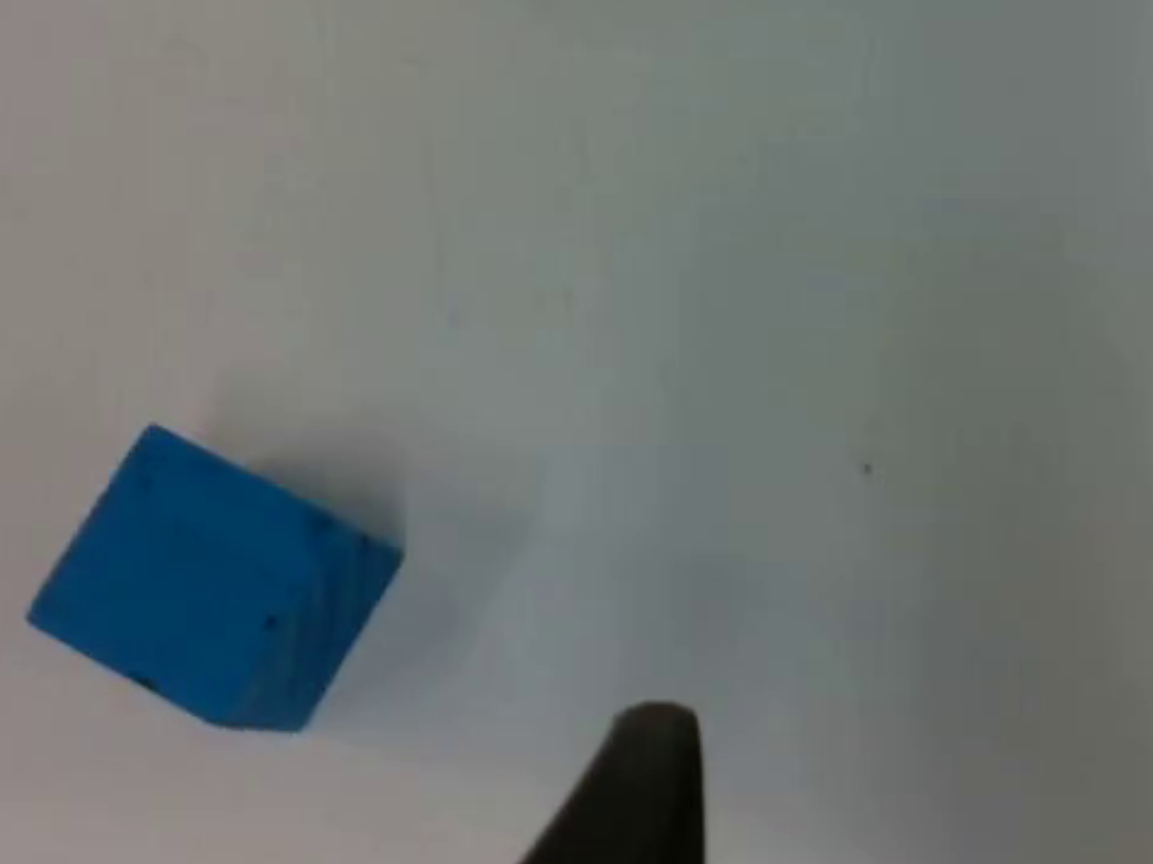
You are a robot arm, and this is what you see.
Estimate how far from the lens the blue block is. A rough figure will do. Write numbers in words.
thirty-one centimetres

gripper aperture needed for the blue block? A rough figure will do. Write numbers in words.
six centimetres

